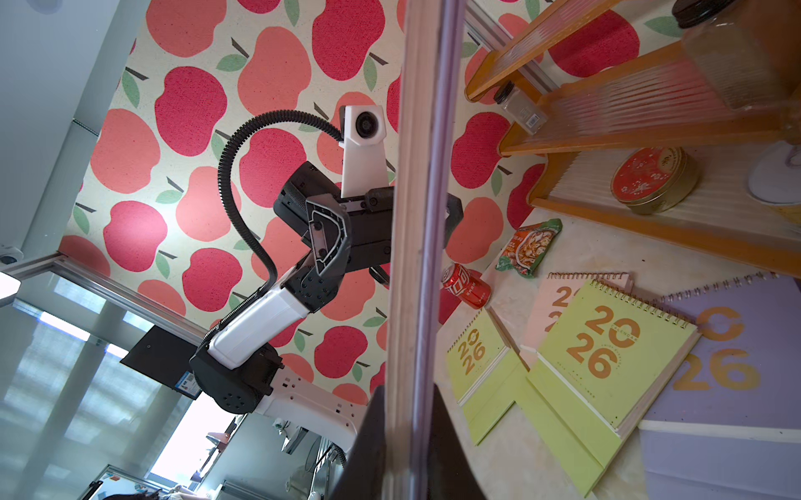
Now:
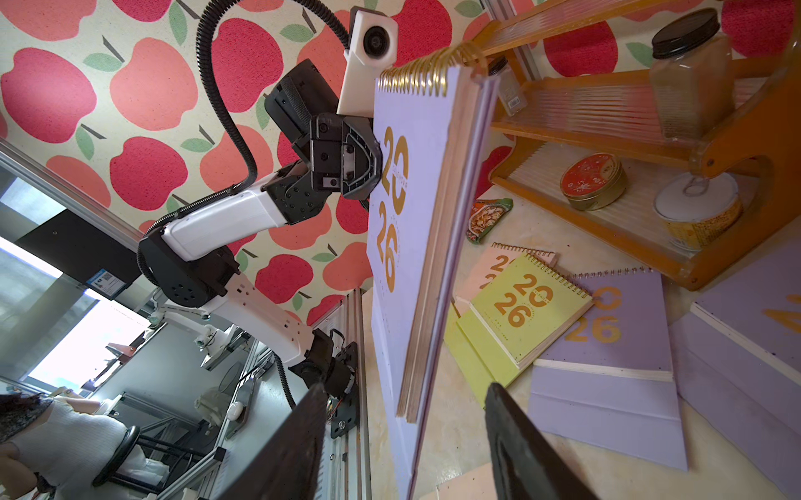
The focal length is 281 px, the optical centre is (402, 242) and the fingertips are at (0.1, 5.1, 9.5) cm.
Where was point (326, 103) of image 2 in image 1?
[327, 190]
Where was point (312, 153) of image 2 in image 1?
[312, 241]
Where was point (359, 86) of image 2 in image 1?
[357, 163]
